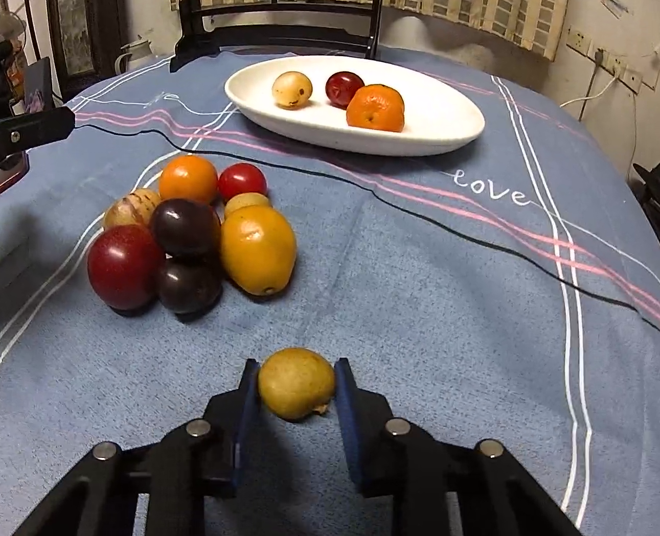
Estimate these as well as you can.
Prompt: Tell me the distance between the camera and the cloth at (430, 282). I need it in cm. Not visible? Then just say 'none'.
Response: About 15.8 cm

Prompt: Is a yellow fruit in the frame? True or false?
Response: True

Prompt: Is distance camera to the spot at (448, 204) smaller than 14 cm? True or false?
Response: False

